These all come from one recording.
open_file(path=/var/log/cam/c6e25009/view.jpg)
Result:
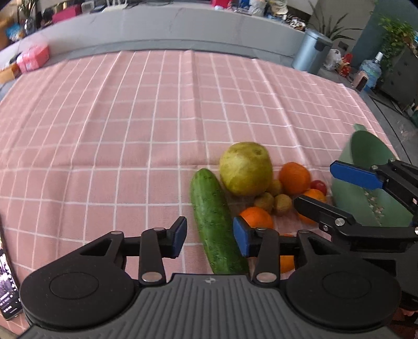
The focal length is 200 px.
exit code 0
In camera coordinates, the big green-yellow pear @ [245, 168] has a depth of 8in.
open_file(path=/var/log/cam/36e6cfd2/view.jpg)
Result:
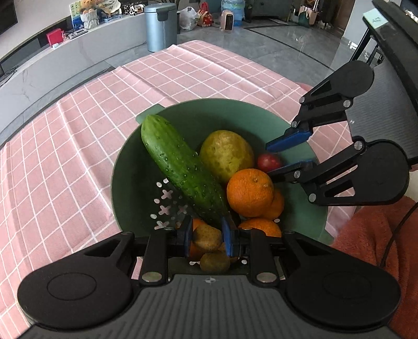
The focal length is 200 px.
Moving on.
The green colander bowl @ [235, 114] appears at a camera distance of 9in.
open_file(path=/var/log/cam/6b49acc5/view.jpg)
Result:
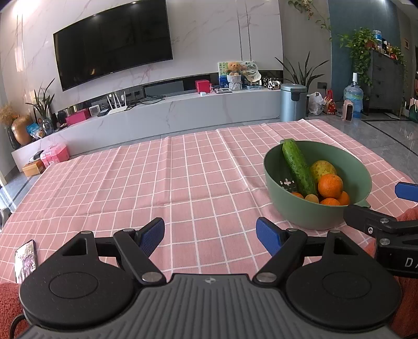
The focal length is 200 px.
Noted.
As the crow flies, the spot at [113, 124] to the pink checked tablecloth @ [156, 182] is 58in.
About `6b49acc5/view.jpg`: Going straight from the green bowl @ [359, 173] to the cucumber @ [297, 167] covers 5in.
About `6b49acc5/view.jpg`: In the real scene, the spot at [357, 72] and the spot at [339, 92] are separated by 17in, point to point.
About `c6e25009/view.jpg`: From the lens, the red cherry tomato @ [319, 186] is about 9in away.
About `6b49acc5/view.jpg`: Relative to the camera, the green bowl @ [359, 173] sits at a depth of 11in.
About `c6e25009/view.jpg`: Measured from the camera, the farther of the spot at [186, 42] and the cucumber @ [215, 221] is the spot at [186, 42].
